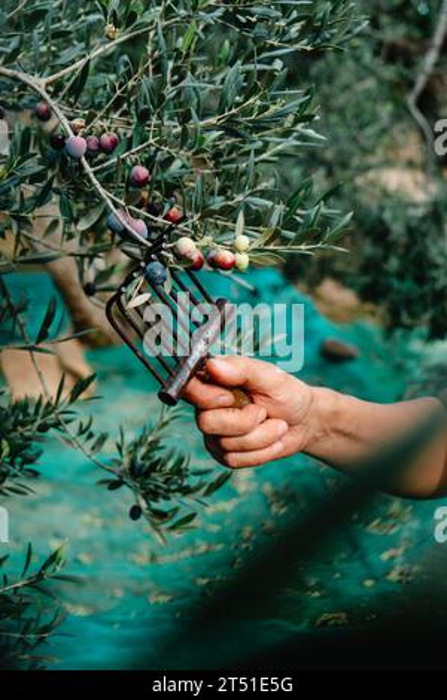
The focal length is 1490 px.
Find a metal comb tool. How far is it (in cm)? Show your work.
Position in the image: (184, 323)
Endpoints: (130, 253), (237, 407)
Size in the image = sqrt((237 - 130)^2 + (407 - 253)^2) = 188 px
Real size ≈ 15.6 cm
Depth = focal length * real size / size in the image = 1490 * 15.6 / 188 = 123.6 cm
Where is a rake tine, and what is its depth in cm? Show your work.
Position in the image: (128, 340)
Endpoints: (106, 304), (161, 385)
Size in the image = sqrt((161 - 106)^2 + (385 - 304)^2) = 98 px
Real size ≈ 7.9 cm
Depth = focal length * real size / size in the image = 1490 * 7.9 / 98 = 120.1 cm
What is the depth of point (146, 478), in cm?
159.4
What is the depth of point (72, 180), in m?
1.31
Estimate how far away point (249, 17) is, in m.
1.35
